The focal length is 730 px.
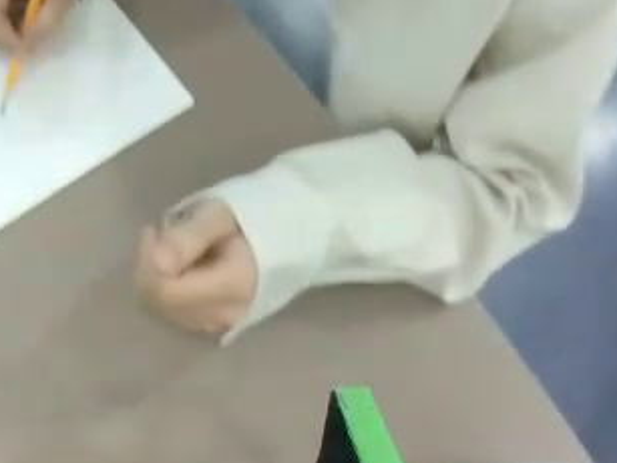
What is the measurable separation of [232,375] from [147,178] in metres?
0.16

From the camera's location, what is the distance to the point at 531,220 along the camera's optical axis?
52.8 centimetres

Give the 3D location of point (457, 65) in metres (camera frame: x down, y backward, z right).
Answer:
(-0.111, -0.483, 0.103)

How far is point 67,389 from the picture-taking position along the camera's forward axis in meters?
0.47

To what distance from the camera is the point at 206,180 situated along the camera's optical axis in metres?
0.54

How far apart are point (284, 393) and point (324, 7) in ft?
0.98

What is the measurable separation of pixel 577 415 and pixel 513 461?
1.09 metres

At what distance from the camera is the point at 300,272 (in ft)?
1.46

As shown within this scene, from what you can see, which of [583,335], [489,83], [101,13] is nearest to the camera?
[489,83]

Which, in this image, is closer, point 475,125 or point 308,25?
point 475,125

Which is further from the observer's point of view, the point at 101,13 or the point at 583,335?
the point at 583,335

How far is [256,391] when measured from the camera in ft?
1.63

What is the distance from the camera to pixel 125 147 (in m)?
0.53

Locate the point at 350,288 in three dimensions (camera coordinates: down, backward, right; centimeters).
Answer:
(4.2, -53.7, 3.2)

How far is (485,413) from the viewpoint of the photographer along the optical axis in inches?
20.88

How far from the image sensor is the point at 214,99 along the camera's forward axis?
56.1cm

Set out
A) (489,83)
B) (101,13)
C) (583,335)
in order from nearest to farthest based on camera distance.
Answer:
(489,83), (101,13), (583,335)

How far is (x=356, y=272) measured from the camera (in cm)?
48.6

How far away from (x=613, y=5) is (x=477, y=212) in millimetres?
172

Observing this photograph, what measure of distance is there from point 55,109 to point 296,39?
21.2cm

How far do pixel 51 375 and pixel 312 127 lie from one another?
0.896 feet

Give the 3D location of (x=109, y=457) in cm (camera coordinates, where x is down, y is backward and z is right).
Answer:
(15.3, -46.1, -13.0)
